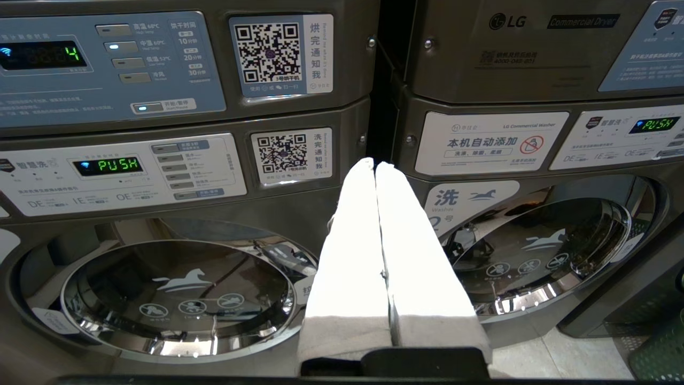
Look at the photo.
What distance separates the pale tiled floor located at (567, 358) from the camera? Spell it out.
One thousand one hundred seventy-five millimetres.
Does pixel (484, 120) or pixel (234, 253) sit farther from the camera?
Pixel (234, 253).
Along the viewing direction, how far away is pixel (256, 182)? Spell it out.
Four hundred eighty millimetres.
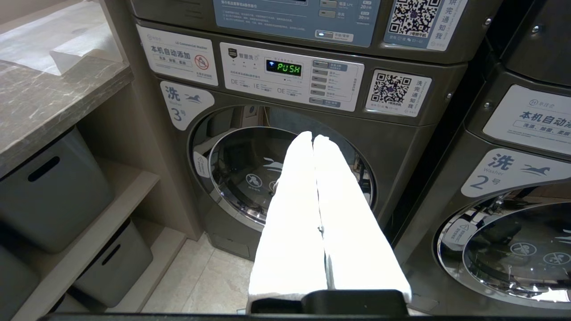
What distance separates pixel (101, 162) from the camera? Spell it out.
One thousand thirteen millimetres.
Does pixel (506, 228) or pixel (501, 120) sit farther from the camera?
Pixel (506, 228).
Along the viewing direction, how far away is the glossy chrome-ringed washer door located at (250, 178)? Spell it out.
Eight hundred seventy millimetres.
